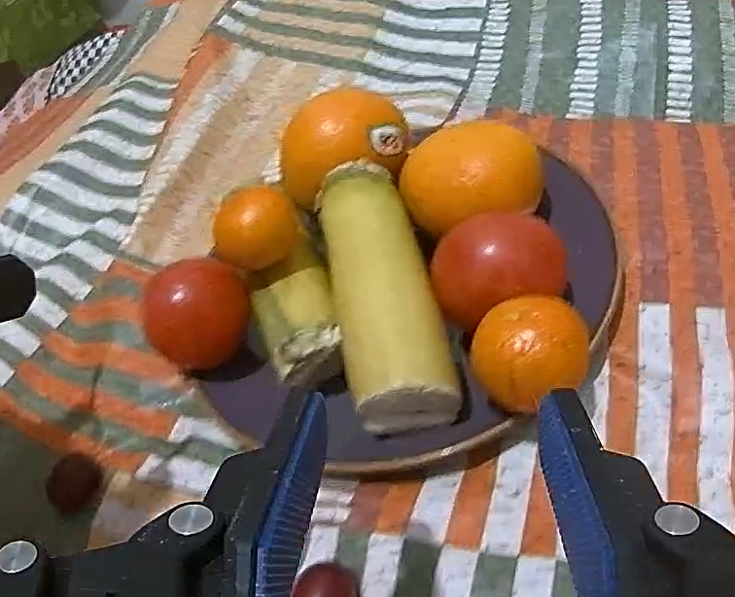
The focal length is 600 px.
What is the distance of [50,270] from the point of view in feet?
1.097

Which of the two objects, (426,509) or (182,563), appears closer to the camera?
(182,563)

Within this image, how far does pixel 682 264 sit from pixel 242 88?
299 millimetres

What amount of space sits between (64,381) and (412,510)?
0.661 ft

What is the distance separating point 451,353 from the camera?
0.200 metres

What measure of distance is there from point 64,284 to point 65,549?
0.560ft

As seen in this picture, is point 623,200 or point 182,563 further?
point 623,200

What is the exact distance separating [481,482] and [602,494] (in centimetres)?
11.6

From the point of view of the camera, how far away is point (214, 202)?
337 mm

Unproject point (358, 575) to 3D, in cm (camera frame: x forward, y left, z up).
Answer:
(18.0, 0.5, -8.9)

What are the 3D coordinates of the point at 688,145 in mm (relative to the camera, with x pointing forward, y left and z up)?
(271, -165, 78)

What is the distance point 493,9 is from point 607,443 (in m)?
0.342

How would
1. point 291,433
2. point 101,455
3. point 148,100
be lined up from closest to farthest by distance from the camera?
point 291,433
point 101,455
point 148,100

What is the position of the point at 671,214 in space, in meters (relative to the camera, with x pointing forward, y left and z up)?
(0.246, -0.137, 0.037)

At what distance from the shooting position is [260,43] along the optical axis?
1.346 feet

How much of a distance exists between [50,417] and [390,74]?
30.8cm

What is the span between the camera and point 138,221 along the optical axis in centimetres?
31.4

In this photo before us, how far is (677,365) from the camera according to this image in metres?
0.200

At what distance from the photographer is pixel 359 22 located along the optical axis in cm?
41.7

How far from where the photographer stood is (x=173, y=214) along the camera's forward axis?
326mm

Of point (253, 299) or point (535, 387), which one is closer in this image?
point (535, 387)

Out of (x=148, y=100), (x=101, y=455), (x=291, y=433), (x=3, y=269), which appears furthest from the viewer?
(x=148, y=100)

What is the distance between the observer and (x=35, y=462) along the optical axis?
0.816ft
